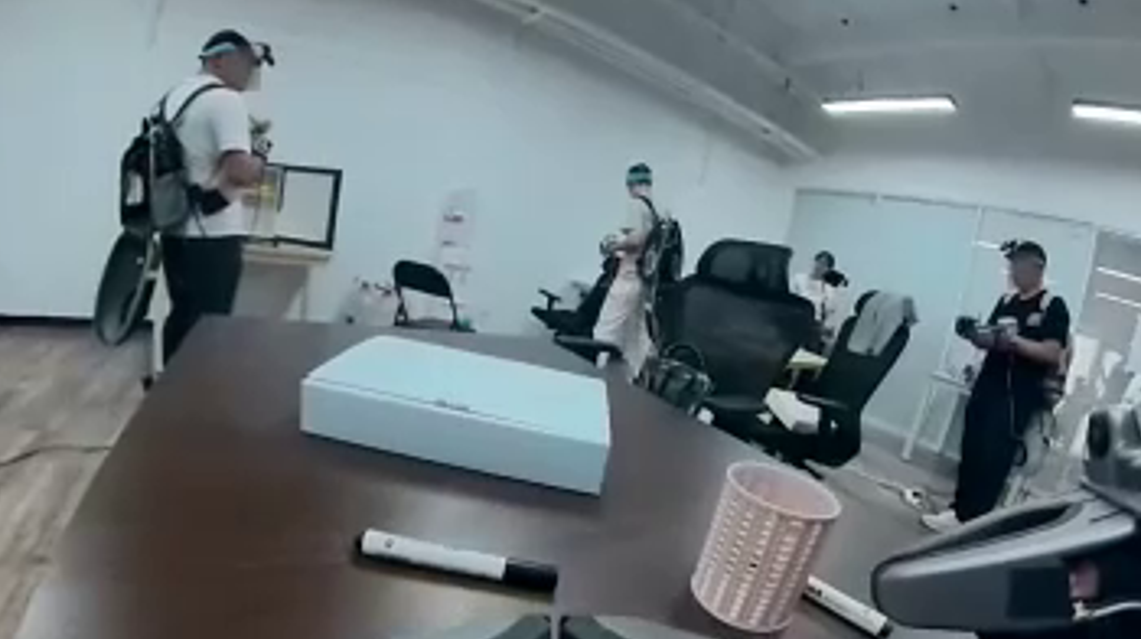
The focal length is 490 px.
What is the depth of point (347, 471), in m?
0.438
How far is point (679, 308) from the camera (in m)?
1.726
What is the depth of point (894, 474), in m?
3.236
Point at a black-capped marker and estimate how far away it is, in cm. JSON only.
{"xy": [454, 565], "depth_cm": 32.6}
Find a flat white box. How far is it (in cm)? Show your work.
Pixel: (461, 405)
Opposite edges: (310, 376), (607, 438)
Size in pixels = sqrt((607 - 310)**2 + (438 - 376)**2) = 303 px
True size ~ 31.5 cm
Depth = focal length * true size / size in pixels = 490 * 31.5 / 303 = 50.9 cm
